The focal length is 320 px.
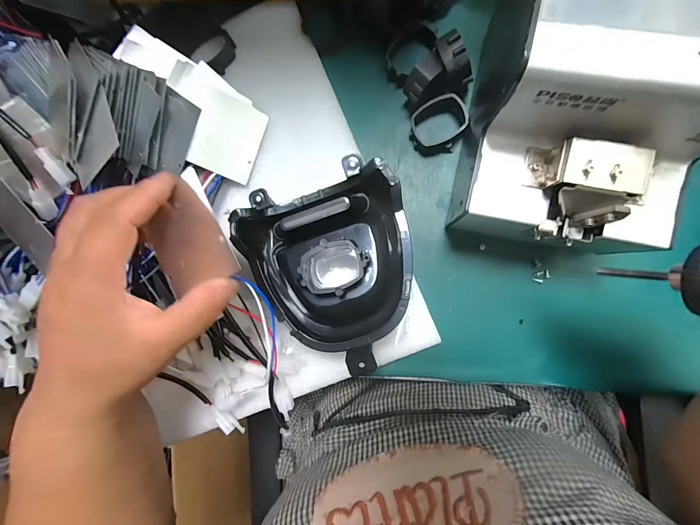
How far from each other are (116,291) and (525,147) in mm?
259

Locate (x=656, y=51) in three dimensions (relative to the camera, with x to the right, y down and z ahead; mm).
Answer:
(134, -92, 142)

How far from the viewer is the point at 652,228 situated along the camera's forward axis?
0.205 metres

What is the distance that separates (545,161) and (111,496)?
372mm

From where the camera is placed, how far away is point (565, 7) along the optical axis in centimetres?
15.0

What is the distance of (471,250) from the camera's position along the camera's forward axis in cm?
29.0

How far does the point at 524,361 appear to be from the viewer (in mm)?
287

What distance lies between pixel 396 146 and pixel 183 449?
67.1 cm

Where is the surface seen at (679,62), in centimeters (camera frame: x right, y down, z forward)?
(14.3, -8.7, 14.1)

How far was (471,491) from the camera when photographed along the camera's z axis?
0.194 meters

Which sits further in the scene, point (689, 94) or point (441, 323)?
point (441, 323)

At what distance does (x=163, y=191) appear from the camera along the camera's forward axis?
19.9 cm

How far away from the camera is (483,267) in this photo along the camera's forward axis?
0.945ft

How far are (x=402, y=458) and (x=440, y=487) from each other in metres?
0.036

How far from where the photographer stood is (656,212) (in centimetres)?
20.5

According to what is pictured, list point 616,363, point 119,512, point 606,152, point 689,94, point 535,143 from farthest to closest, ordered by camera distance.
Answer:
point 616,363, point 119,512, point 535,143, point 606,152, point 689,94

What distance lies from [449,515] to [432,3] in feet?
1.257

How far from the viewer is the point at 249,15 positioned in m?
0.307

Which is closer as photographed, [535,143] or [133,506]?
[535,143]

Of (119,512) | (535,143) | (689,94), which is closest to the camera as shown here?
(689,94)

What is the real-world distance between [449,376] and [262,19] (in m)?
0.375

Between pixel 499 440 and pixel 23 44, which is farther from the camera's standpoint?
pixel 23 44

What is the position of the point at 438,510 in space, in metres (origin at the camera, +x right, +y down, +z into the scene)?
(0.052, 0.145, 0.190)
